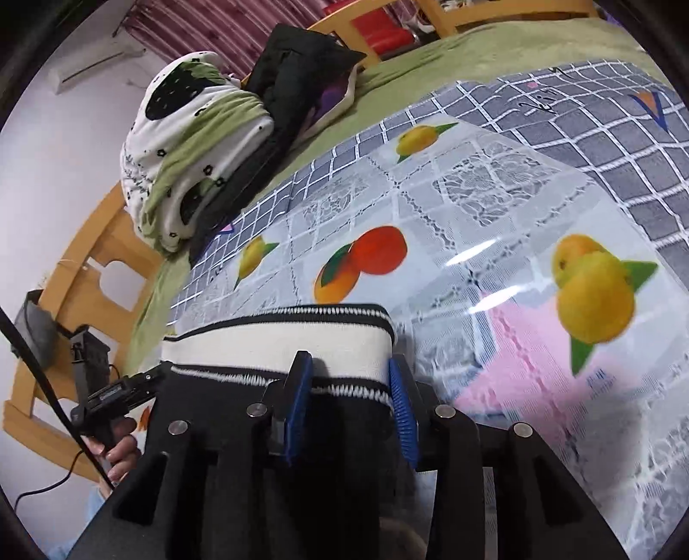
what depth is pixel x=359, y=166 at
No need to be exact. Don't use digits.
Two hundred ninety millimetres
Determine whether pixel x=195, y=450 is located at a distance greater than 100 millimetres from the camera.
No
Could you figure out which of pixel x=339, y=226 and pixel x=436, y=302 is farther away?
Pixel x=339, y=226
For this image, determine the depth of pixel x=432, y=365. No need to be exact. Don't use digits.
One hundred thirty-six millimetres
